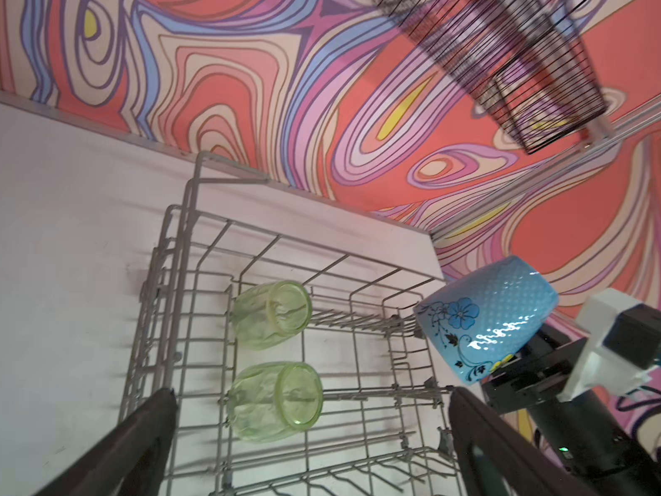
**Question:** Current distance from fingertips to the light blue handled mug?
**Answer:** About 20.6 cm

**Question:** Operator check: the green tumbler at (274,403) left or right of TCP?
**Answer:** Left

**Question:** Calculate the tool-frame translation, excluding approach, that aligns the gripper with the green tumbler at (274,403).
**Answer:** 3.5 cm to the left / 17.0 cm down

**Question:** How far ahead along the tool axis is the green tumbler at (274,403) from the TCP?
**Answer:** About 12.4 cm

